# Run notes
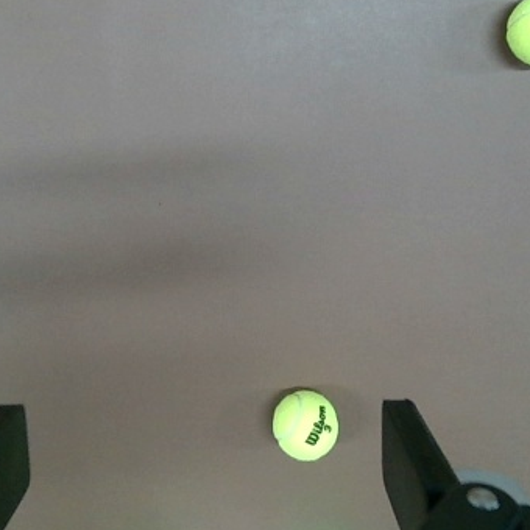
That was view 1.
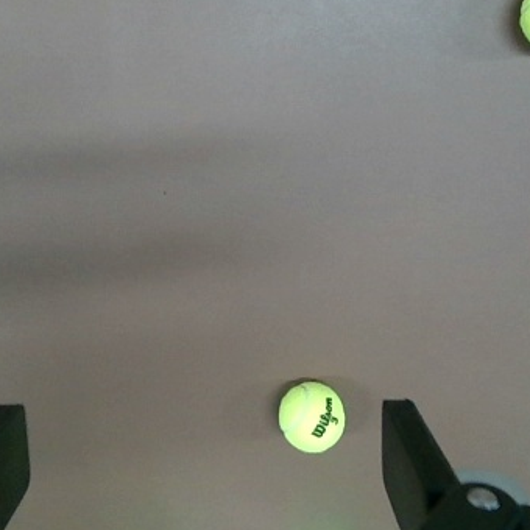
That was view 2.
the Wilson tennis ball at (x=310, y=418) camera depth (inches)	23.5
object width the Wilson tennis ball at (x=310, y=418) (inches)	2.7
